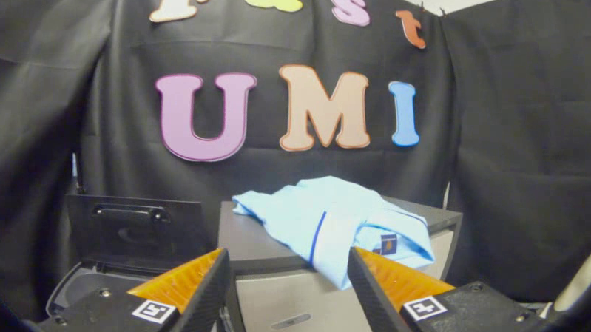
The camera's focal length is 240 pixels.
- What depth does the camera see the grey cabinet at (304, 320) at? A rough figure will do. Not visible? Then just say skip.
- 27 centimeters.
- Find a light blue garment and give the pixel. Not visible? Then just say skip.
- (333, 220)
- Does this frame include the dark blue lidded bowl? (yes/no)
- No.
